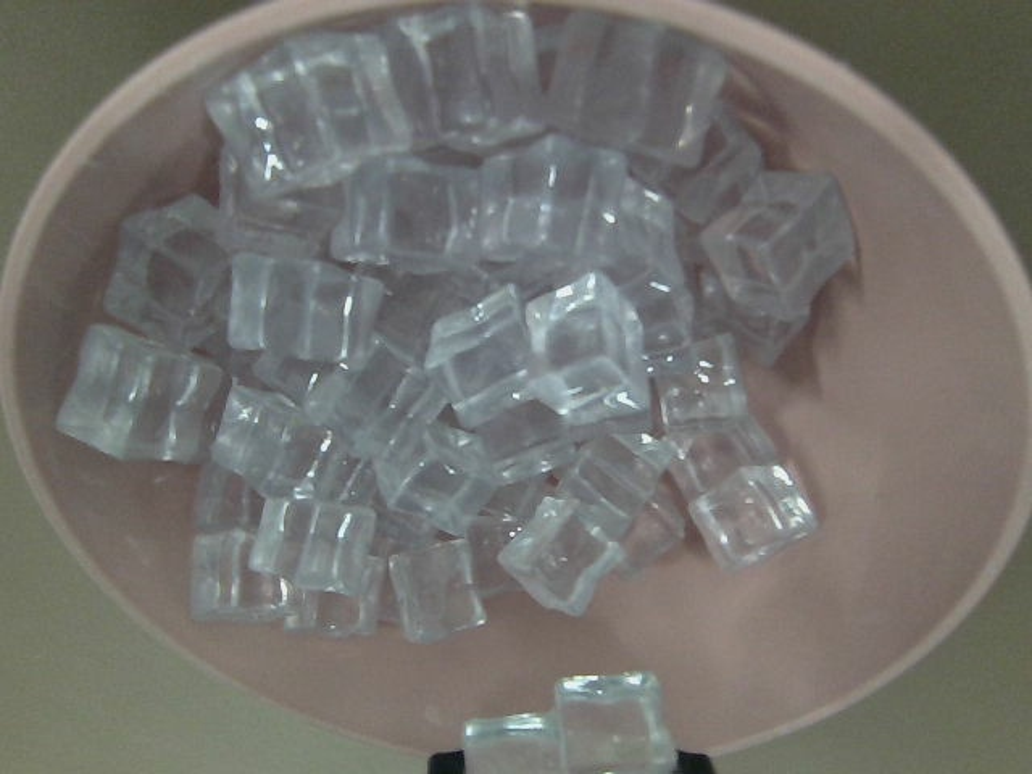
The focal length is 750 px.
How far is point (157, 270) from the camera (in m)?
0.157
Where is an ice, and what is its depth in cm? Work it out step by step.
Location: (141, 402)
Edges: (124, 459), (162, 345)
Span in pixels = √((162 - 124)² + (459 - 345)²) = 120 px
Actual span ≈ 2.6 cm
Depth = focal length · actual span / span in pixels = 750 · 2.6 / 120 = 16.2 cm
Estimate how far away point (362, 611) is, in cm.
20.6
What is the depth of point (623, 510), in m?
0.204
